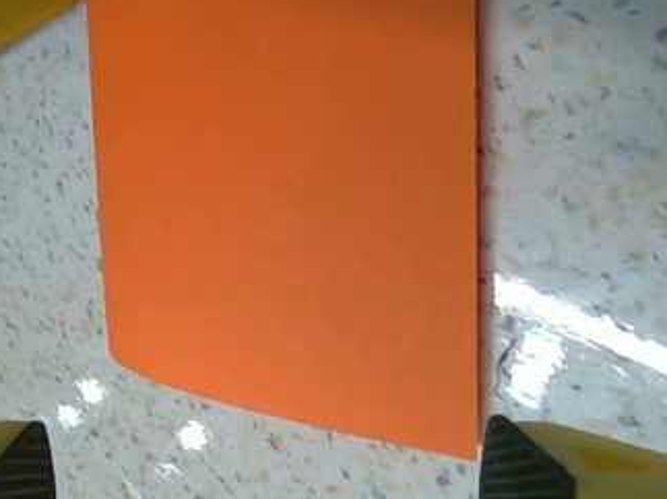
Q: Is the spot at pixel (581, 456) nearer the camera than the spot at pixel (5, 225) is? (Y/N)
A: Y
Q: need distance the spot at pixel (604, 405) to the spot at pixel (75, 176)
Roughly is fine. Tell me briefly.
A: Around 144 millimetres, point to point.
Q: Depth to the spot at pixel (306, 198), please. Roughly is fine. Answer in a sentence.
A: The camera is 168 millimetres from the spot at pixel (306, 198).
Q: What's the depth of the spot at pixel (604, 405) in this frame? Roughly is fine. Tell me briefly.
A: About 143 millimetres.
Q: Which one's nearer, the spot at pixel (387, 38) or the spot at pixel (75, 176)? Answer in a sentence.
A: That would be the spot at pixel (387, 38).
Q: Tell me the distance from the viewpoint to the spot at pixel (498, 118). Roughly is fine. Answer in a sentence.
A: It's 138 millimetres away.
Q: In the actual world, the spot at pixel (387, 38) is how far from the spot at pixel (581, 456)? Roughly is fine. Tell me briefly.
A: About 86 millimetres, straight-line.
